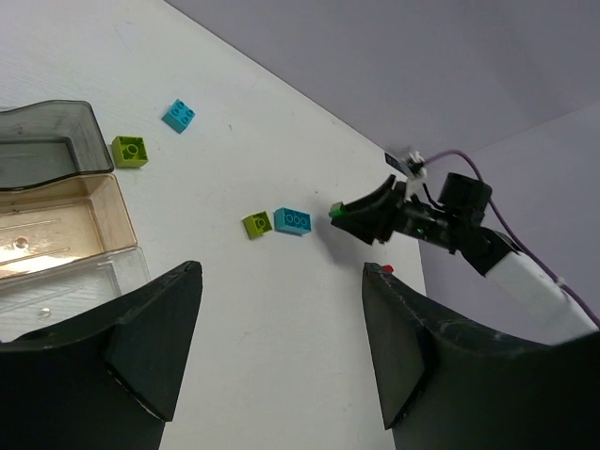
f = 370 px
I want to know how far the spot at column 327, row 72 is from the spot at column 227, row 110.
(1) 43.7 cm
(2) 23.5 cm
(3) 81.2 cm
2
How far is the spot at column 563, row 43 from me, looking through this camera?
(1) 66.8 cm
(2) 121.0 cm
1
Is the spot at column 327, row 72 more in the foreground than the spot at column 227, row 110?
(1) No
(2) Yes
1
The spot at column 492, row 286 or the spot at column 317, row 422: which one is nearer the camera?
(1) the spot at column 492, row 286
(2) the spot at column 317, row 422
2
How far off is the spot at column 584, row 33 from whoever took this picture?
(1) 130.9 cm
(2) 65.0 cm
2
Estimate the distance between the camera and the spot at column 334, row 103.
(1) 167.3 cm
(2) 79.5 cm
2
